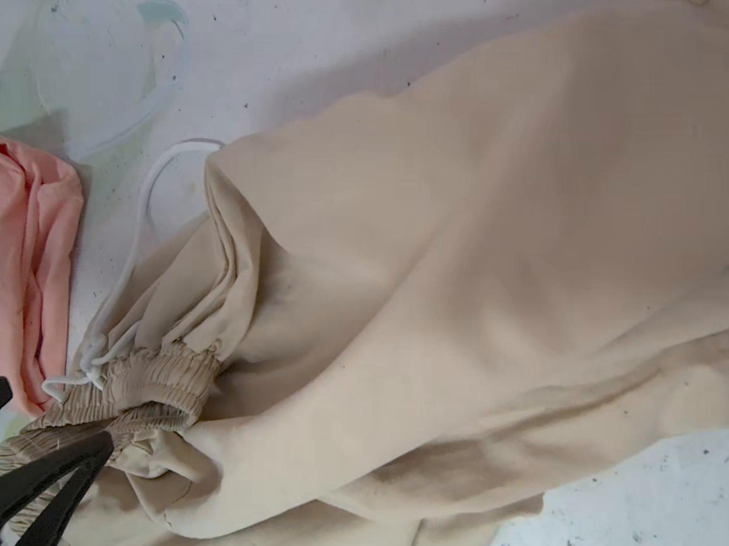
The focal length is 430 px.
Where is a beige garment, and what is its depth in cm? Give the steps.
Position in the image: (465, 287)
Endpoints: (448, 65), (606, 467)
Apparent span = sqrt((606 - 448)^2 + (467 - 65)^2) = 432 px
Physical span: about 17.3 cm
Distance = focal length * physical span / apparent span = 430 * 17.3 / 432 = 17.2 cm
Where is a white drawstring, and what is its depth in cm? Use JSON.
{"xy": [94, 356], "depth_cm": 30.3}
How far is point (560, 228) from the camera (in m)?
0.163
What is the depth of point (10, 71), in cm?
38.4
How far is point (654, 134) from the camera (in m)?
0.163
